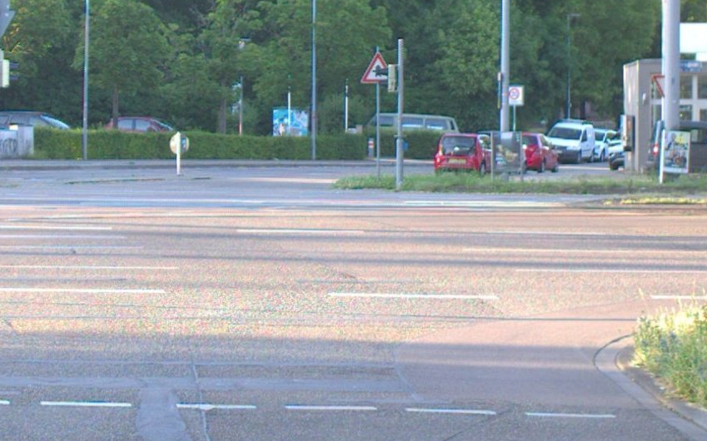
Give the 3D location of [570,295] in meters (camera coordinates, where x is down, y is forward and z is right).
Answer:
(0.67, 25.84, 1.95)

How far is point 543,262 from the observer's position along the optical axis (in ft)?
97.2

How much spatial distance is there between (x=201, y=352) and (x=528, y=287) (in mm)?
7534

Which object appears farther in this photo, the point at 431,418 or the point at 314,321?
the point at 314,321

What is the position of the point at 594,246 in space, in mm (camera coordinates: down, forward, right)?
(289, 32463, 2718)

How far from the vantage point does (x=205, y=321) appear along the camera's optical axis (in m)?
22.2

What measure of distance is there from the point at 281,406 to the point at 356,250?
15.0 meters

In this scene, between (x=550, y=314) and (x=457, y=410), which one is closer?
(x=457, y=410)

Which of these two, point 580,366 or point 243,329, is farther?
point 243,329

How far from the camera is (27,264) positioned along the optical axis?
28146 mm

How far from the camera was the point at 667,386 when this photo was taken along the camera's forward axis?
1805 cm

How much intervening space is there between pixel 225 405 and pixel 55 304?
24.7ft

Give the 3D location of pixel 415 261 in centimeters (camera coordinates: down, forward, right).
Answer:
(42, 2943, 64)

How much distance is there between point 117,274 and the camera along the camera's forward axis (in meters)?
27.2

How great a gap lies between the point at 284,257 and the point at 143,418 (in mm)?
14417

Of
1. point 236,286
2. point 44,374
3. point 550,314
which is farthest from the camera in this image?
point 236,286

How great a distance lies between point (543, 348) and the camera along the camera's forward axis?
20.8 metres

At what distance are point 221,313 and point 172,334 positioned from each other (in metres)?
2.09

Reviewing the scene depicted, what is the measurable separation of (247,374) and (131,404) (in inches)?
75.9

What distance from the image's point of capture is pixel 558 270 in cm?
2880

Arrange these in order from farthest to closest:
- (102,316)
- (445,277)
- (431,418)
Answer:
1. (445,277)
2. (102,316)
3. (431,418)

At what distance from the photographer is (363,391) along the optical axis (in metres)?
17.1

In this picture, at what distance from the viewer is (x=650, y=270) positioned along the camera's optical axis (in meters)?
28.8
